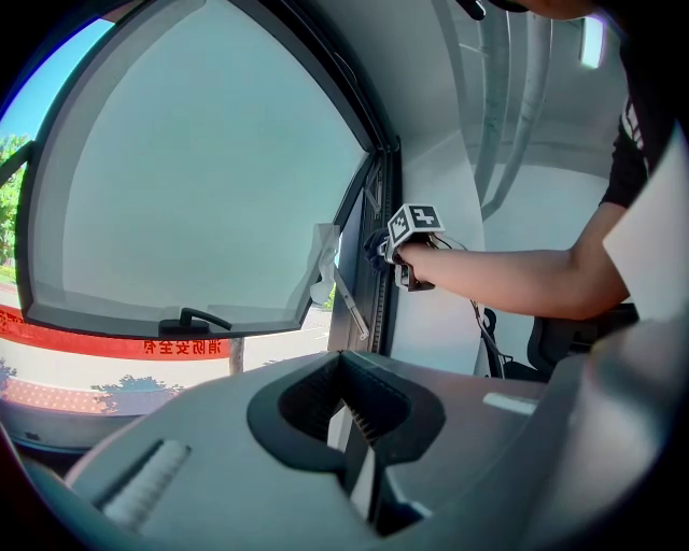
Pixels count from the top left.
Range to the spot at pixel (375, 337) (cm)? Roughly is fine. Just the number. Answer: 46
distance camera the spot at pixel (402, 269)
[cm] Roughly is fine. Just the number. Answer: 33
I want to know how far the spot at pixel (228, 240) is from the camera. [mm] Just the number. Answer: 336
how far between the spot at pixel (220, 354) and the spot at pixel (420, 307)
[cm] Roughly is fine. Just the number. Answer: 385
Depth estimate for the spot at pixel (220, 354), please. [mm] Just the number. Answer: 2646
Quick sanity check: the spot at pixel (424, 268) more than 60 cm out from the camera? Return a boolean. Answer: false
